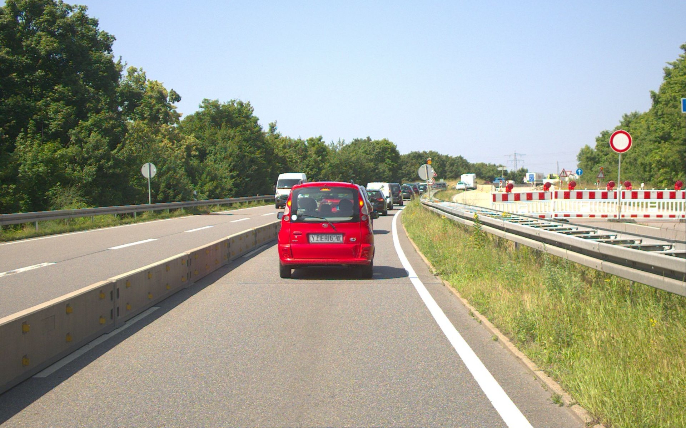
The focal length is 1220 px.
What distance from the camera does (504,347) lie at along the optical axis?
11.8m

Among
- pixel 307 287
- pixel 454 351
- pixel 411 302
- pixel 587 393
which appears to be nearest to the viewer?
pixel 587 393

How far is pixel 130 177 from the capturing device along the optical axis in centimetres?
6768

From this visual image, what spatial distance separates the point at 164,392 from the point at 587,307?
478 centimetres

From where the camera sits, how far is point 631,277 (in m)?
11.5

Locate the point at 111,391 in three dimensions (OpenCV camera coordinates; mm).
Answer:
(-1749, 1376, 9335)

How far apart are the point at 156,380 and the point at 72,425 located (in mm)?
1787

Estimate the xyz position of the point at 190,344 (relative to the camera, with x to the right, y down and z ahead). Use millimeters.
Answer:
(-1466, 1313, 11971)

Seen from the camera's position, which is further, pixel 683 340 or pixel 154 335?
pixel 154 335

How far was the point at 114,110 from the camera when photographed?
6464cm

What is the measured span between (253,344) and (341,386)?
2633mm

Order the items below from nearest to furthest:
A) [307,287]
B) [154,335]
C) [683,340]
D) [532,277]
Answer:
[683,340], [154,335], [532,277], [307,287]

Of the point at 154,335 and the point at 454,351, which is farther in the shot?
the point at 154,335

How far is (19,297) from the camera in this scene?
17045 millimetres

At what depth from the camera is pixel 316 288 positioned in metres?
19.1

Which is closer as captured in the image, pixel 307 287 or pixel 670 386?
pixel 670 386

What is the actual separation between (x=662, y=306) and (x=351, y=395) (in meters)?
2.83

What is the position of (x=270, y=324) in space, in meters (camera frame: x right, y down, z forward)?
(-0.81, 1.31, 14.06)

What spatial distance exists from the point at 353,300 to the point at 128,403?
834cm

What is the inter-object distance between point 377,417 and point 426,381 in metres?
1.52

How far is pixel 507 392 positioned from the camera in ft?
30.3

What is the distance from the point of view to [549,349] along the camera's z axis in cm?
1070

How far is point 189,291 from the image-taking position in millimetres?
18004
